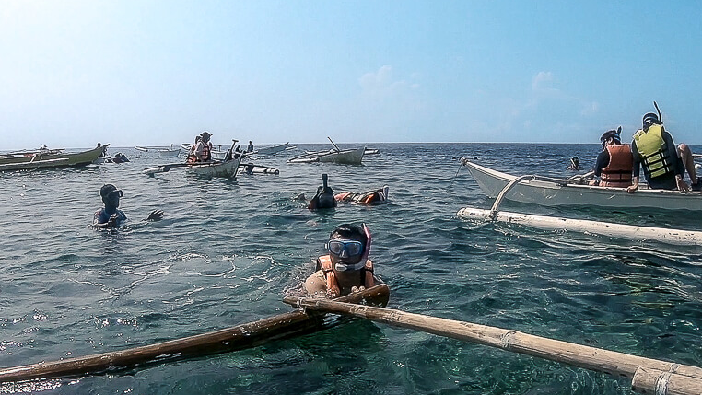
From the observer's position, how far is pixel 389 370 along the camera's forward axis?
503cm

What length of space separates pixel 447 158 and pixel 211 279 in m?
52.6

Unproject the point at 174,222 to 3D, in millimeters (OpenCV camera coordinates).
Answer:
(-5207, 726, 14344)

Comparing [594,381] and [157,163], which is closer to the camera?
[594,381]

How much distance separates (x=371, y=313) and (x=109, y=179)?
30.9 meters

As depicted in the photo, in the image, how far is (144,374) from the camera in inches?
196

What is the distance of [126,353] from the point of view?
422 centimetres

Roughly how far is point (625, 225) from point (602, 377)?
6313 millimetres

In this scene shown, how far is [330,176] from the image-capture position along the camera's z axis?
30.8m

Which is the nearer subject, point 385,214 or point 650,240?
point 650,240

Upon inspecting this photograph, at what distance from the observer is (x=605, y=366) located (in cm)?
303

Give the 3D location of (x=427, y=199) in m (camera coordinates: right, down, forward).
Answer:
(2.89, 0.06, 18.44)

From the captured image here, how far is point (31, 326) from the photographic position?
6479mm

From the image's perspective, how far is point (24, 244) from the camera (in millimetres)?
11841

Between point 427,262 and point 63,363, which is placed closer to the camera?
point 63,363

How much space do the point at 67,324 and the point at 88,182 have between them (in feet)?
82.0

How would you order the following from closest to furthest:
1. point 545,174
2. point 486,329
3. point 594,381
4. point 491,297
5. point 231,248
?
point 486,329, point 594,381, point 491,297, point 231,248, point 545,174

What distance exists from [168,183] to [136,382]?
76.6 ft

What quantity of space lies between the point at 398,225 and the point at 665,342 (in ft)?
26.5

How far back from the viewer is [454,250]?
10153mm

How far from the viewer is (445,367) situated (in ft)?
16.7

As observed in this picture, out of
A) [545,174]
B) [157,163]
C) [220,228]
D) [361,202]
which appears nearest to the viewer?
[220,228]

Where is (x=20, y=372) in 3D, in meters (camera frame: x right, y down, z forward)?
(-2.68, 1.42, 4.00)
